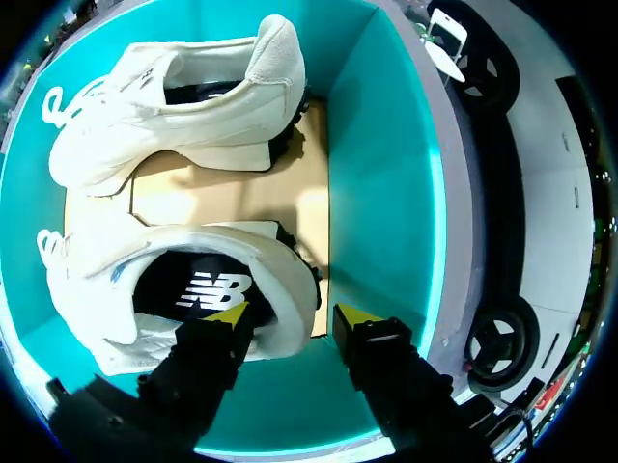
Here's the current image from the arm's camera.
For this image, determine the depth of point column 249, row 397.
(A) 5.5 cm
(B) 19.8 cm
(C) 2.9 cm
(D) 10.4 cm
D
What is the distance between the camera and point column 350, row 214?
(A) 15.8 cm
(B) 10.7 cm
A
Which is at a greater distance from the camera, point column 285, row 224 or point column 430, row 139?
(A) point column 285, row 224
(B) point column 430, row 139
A
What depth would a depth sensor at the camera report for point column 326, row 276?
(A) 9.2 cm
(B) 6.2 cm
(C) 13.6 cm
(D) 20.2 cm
D
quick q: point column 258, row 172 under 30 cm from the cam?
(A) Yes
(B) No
A
